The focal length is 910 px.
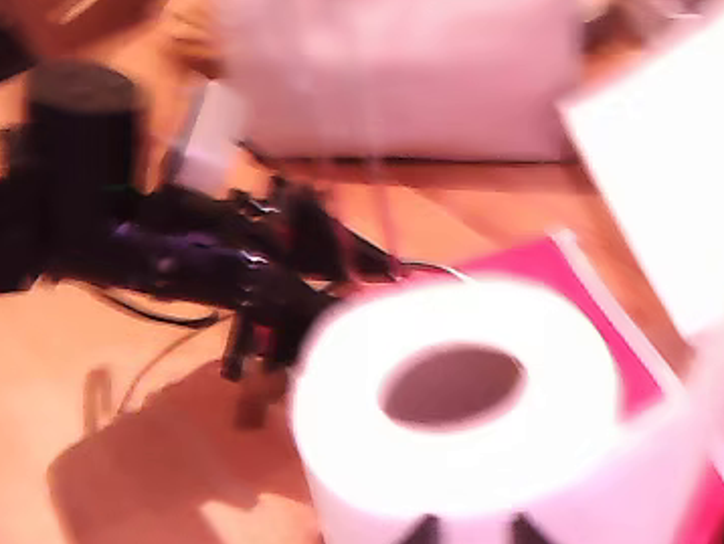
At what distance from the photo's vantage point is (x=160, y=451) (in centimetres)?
53.9

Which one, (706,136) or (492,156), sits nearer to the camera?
(706,136)

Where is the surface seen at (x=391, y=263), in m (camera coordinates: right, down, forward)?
(0.018, -0.005, 0.562)

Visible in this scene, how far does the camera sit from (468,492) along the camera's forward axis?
0.782 ft

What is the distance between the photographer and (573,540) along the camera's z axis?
0.25 meters

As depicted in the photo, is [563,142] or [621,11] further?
[621,11]

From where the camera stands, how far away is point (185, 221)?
47.5 cm

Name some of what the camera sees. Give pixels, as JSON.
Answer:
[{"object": "roll", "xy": [449, 417]}]

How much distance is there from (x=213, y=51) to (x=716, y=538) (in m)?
0.57

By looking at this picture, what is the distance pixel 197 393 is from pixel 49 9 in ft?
1.64

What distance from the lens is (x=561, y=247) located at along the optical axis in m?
0.60

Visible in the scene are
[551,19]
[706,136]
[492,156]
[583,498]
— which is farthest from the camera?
[492,156]

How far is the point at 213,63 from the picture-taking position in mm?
815

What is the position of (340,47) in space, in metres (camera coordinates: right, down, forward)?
(-0.014, -0.157, 0.666)

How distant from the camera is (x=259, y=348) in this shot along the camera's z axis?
19.36 inches

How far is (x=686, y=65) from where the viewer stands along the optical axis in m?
0.59

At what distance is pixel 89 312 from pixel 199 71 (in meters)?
0.29

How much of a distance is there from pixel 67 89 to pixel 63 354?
0.23 meters
